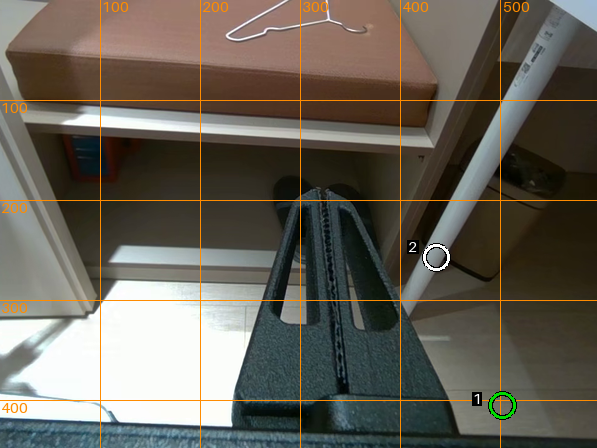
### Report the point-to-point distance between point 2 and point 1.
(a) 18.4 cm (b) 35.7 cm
b

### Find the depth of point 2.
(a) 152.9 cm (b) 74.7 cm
b

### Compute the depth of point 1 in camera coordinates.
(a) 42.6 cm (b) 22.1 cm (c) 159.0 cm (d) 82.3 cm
d

